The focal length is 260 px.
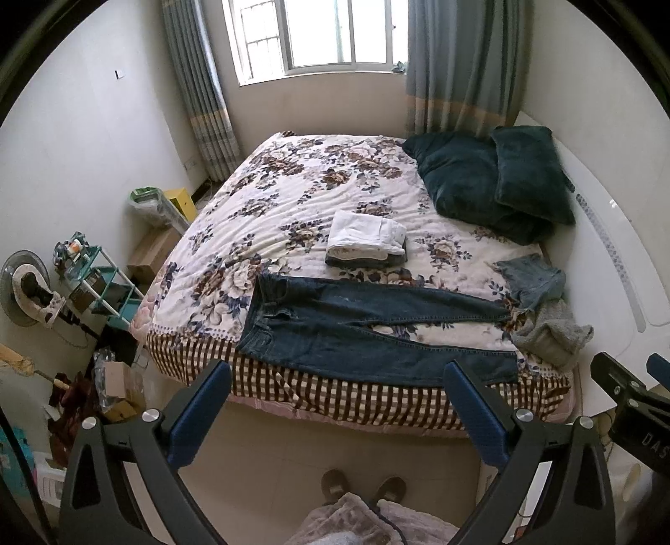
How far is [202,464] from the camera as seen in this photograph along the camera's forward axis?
0.89 meters

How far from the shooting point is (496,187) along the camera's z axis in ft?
3.10

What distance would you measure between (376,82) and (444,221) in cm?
132.7

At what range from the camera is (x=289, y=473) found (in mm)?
888

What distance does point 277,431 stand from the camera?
100.5 centimetres

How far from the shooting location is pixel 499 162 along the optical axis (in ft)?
3.21

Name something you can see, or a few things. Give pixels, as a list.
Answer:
- shelf (101, 285)

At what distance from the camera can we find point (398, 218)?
1.10 metres

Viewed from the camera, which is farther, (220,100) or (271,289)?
(220,100)

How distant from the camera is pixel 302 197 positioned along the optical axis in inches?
48.46

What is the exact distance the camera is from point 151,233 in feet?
5.39

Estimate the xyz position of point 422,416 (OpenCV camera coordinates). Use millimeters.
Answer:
(243, 376, 634)

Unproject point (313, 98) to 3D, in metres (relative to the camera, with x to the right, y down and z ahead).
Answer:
(-0.193, -1.515, 1.708)

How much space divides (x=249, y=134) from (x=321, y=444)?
2519 mm

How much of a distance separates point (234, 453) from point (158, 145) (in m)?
2.32

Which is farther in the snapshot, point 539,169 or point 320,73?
point 320,73

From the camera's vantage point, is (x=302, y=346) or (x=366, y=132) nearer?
(x=302, y=346)

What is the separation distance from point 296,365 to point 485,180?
1.10 meters
